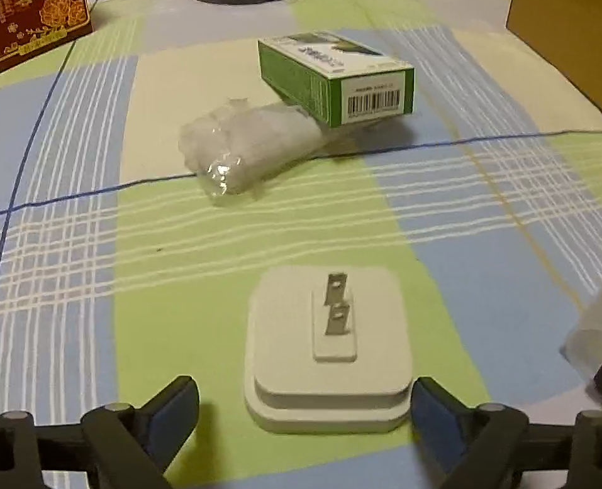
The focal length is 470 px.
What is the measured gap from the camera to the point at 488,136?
0.295 meters

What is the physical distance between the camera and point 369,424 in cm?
15.6

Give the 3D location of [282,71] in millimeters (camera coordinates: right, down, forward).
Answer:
(-12, -111, 287)

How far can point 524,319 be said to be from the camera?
0.199m

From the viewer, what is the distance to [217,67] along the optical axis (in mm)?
342

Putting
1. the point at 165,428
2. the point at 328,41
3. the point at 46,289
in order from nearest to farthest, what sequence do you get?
the point at 165,428 < the point at 46,289 < the point at 328,41

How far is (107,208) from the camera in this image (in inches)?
9.52

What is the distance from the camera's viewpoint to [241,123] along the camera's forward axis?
25.3cm

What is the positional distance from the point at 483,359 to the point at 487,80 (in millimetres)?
254

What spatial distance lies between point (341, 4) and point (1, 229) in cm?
38.1

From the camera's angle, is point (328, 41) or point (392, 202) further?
point (328, 41)

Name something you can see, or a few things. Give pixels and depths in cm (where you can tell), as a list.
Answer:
- green box (337, 71): 24.0 cm
- white plug adapter (368, 323)
- clear plastic packet (249, 147)

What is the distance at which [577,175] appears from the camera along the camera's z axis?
274 millimetres

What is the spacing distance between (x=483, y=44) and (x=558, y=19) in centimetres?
8.0

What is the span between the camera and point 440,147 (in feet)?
0.929

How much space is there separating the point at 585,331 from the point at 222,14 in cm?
40.7

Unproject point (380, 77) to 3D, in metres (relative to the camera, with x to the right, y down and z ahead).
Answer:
(0.043, -0.092, 0.244)

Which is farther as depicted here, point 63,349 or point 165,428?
point 63,349
